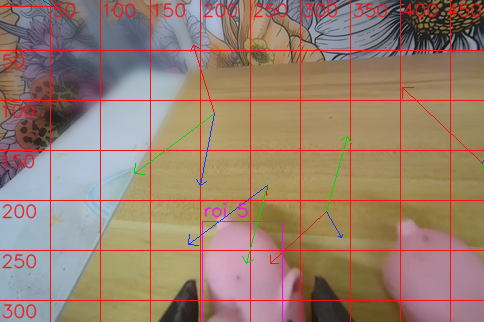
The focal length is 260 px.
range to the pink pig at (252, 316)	8cm.
